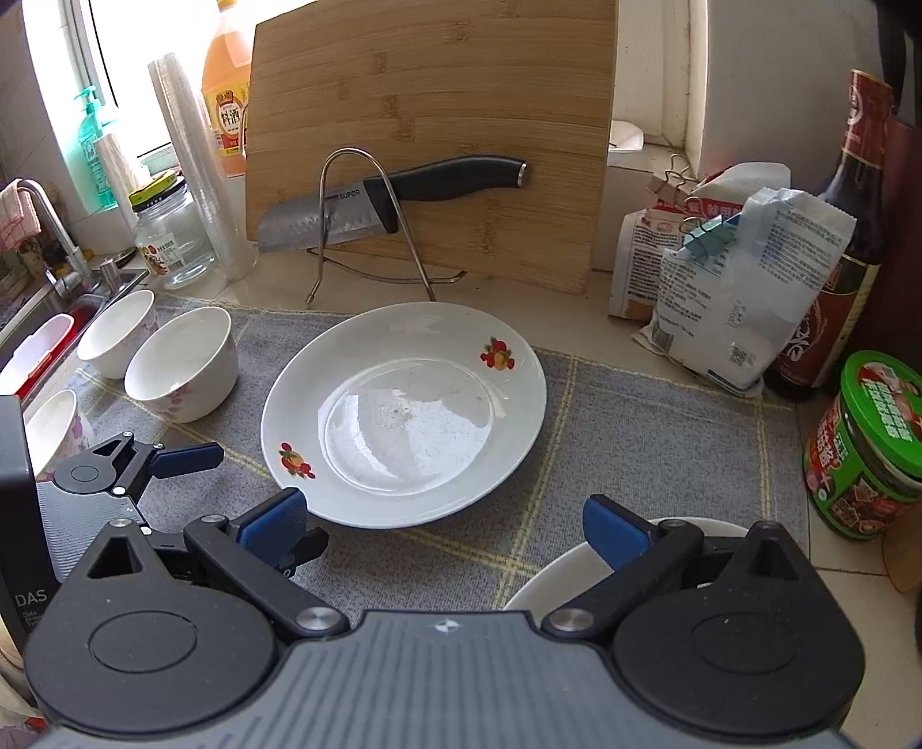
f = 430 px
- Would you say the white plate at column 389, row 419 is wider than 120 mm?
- Yes
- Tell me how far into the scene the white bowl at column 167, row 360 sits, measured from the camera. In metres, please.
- The depth is 0.324 m.
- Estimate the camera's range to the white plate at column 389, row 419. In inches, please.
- Its depth is about 11.2 in.
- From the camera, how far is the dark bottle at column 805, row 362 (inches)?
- Estimated at 8.7 in.
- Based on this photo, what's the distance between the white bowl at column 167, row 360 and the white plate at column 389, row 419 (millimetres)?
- 220 mm or so.
